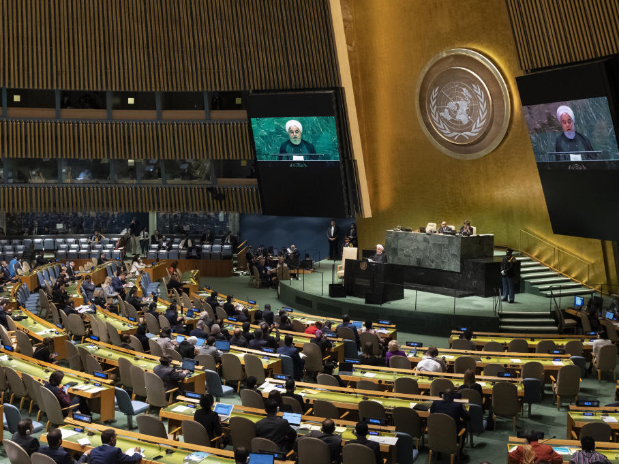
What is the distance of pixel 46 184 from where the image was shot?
26.8 metres

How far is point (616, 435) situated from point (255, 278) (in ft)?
52.7

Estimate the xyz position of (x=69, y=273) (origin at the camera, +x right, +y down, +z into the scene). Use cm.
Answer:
(-687, 119, 2116)

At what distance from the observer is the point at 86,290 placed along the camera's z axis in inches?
708

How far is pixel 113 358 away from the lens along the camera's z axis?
12.1m

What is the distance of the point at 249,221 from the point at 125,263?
644cm

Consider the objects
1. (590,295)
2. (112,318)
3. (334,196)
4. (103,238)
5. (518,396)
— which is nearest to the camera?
(518,396)

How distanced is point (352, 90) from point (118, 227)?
1164cm

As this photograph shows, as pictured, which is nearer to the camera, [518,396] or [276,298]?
[518,396]

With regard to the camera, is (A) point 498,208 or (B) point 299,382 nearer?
(B) point 299,382

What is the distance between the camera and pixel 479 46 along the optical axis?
2077 cm

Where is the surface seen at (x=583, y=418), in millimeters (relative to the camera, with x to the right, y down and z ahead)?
(3404, 2309, 9156)

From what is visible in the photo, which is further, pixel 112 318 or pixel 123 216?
pixel 123 216

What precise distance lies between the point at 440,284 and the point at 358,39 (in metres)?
8.91

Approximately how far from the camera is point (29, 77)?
25294 millimetres

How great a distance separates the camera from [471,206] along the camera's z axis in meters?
22.1

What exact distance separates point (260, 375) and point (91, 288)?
7905 millimetres

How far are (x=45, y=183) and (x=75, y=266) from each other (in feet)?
11.1

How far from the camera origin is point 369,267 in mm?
18993

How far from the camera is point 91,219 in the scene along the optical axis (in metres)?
29.1

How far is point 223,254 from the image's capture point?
86.1 ft

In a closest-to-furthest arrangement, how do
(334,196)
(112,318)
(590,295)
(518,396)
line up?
1. (518,396)
2. (112,318)
3. (590,295)
4. (334,196)

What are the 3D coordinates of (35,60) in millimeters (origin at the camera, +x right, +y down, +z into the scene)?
(-9348, -5853, 25231)
